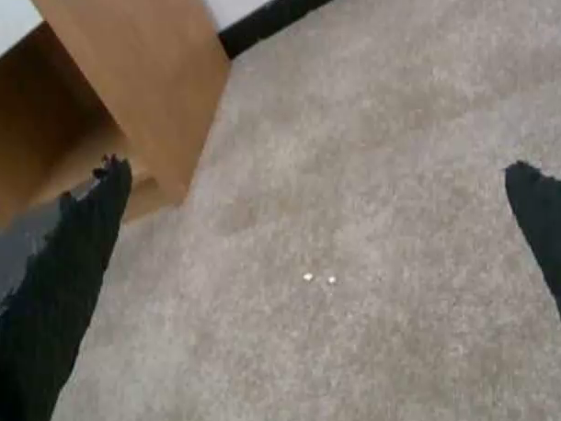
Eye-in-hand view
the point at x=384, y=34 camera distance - 66 cm
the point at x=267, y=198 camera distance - 60 cm
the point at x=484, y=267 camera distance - 38 cm
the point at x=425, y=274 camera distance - 41 cm
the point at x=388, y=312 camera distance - 41 cm
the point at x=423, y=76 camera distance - 56 cm
